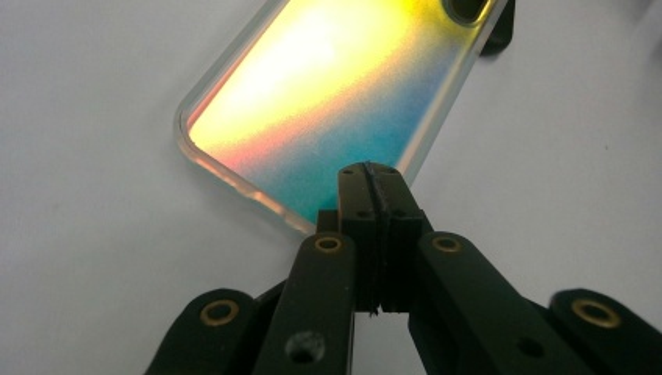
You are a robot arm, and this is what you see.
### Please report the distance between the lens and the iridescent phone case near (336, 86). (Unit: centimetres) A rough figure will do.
13

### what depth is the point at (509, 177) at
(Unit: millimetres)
148

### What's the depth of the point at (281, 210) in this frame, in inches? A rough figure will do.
4

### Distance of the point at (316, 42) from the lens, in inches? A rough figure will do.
5

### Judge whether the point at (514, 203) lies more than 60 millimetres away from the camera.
Yes

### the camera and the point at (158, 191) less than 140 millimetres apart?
Yes

